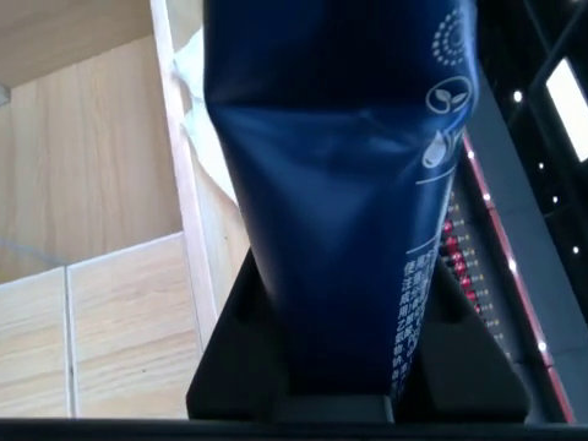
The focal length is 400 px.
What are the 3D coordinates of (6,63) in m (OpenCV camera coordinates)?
(-0.738, -0.405, 1.045)

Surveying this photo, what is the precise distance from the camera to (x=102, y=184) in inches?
40.53

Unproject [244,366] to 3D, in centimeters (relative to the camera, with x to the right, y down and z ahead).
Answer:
(-0.9, 2.6, 7.2)

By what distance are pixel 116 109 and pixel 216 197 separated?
0.82 meters

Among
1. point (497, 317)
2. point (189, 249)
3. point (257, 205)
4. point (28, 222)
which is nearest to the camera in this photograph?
point (257, 205)

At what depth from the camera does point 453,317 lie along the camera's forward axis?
0.268 feet

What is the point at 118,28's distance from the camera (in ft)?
3.39

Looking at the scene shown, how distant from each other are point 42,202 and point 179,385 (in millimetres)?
946

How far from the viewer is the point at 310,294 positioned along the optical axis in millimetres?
63

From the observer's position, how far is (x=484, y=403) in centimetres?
6.4

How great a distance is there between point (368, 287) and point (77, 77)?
131.8 cm

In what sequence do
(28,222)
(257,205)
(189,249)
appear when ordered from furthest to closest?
(28,222), (189,249), (257,205)

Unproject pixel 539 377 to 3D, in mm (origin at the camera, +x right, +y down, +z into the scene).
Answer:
(1215, 780, 1935)

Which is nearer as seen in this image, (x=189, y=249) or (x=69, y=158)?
(x=189, y=249)

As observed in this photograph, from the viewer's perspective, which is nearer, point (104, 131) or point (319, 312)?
point (319, 312)

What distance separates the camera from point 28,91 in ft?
3.81

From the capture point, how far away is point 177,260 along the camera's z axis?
364mm

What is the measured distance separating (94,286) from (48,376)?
0.296ft

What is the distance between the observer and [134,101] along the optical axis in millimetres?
1074

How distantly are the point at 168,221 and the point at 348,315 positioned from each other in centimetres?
92.7

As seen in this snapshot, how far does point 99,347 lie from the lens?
364mm

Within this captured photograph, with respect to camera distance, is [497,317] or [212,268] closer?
[212,268]
